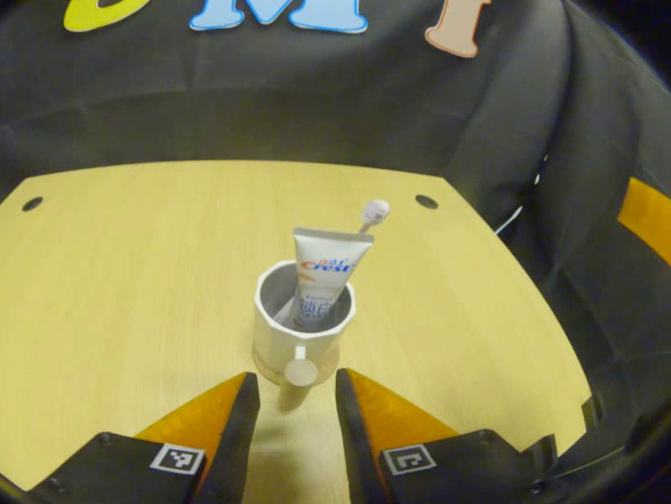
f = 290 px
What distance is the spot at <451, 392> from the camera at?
29.8 cm.
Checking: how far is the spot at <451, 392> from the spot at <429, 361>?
5.6 cm.
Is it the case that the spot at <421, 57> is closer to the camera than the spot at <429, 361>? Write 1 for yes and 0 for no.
0
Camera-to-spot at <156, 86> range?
44.1 cm.
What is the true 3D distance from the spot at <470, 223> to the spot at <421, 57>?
45.6 cm.
